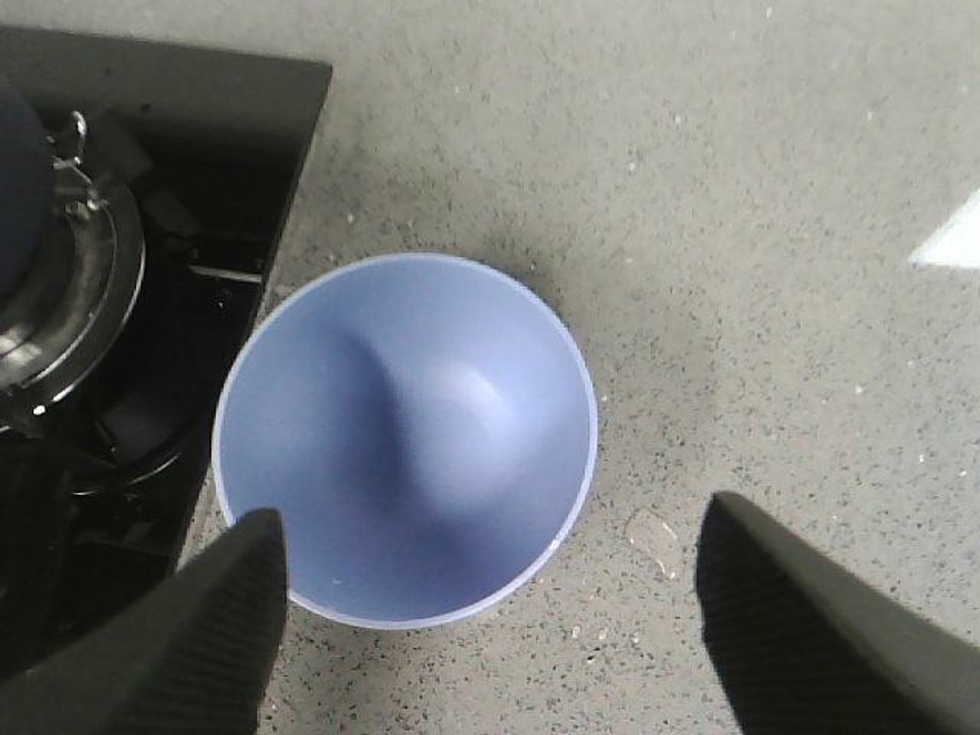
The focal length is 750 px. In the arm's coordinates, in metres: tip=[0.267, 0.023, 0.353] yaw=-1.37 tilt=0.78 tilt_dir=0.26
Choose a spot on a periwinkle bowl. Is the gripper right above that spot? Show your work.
Periwinkle bowl: pixel (406, 438)
Going straight down, the gripper lands at: (530, 637)
Offset right in the picture ≈ -0.054 m
Offset up in the picture ≈ 0.087 m
Picture right, in the arm's axes = (cos(yaw), sin(yaw)) = (cos(-1.37), sin(-1.37)) = (0.199, -0.980)
Picture up, in the arm's axes = (-sin(yaw), cos(yaw)) = (0.980, 0.199)
Move = offset right × picture right + offset up × picture up = -0.054 × (0.199, -0.980) + 0.087 × (0.980, 0.199) = (0.075, 0.070) m
Target = tip + move = (0.267, 0.023) + (0.075, 0.070) = (0.342, 0.093) m
Distance to move = √(0.075² + 0.070²) = 0.103 m
Lined up (within 0.02 m)? 0.103 ≥ 0.02, so no
